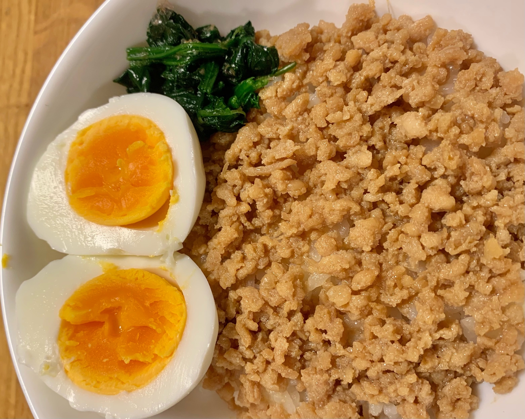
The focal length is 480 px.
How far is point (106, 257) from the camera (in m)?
0.135
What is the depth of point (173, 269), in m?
0.132
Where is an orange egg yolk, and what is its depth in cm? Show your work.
Position in the image: (120, 330)
Endpoints: (68, 376), (172, 285)
Size in pixels = sqrt((172 - 68)^2 + (376 - 285)^2) = 138 px
Physical size ≈ 3.7 cm
Distance = focal length * physical size / size in pixels = 480 * 3.7 / 138 = 12.9 cm
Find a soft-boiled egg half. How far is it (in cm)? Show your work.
Position in the image: (120, 179)
Endpoints: (36, 233), (194, 132)
Size in pixels = sqrt((194 - 36)^2 + (233 - 132)^2) = 188 px
Physical size ≈ 5.1 cm
Distance = focal length * physical size / size in pixels = 480 * 5.1 / 188 = 13.0 cm
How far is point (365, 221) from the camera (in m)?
0.120
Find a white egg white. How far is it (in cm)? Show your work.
Position in the image: (118, 237)
Endpoints: (36, 234), (197, 140)
Size in pixels = sqrt((197 - 36)^2 + (234 - 140)^2) = 186 px
Physical size ≈ 5.2 cm
Distance = focal length * physical size / size in pixels = 480 * 5.2 / 186 = 13.4 cm
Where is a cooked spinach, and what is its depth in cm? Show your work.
Position in the image: (202, 69)
Endpoints: (127, 51), (264, 85)
Size in pixels = sqrt((264 - 127)^2 + (85 - 51)^2) = 141 px
Physical size ≈ 4.2 cm
Distance = focal length * physical size / size in pixels = 480 * 4.2 / 141 = 14.3 cm
